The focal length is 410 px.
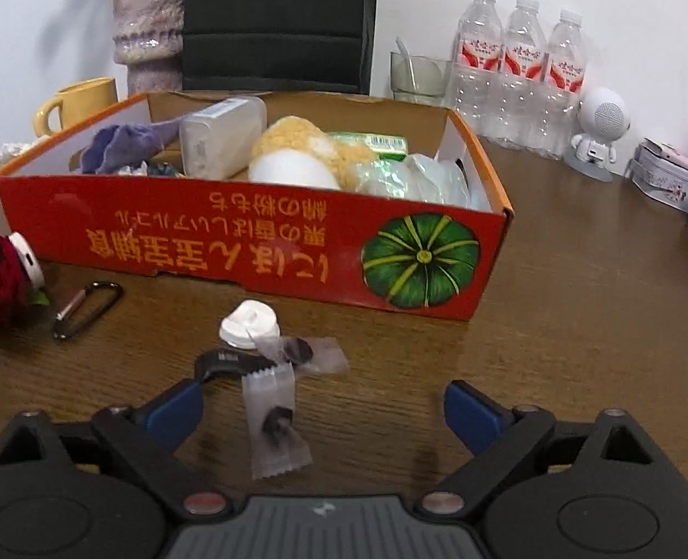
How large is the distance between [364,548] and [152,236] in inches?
8.07

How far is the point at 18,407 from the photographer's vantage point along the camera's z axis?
143mm

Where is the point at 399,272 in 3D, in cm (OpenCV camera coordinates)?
(2.8, -0.4, 20.3)

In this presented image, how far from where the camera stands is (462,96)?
19.72 inches

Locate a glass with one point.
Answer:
(419, 72)

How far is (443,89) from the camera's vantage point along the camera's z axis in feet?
1.627

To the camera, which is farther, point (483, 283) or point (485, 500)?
point (483, 283)

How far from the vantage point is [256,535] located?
0.047 meters

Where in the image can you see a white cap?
(248, 322)

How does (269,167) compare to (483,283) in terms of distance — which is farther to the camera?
(269,167)

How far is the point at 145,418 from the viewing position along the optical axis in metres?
0.092

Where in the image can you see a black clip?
(225,365)

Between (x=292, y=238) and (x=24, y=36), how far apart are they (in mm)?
940

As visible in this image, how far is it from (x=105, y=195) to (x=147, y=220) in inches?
1.15

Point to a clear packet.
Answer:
(275,427)

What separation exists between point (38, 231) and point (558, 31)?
63.0cm

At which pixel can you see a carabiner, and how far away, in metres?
(86, 310), 0.203 metres

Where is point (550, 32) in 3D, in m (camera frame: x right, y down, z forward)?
(0.298, -0.352, 0.443)

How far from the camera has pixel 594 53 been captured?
0.445 m

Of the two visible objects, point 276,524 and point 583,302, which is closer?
point 276,524

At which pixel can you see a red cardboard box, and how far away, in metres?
(236, 244), 0.205 metres

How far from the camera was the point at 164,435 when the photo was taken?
98 mm

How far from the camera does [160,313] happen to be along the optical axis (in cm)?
20.7
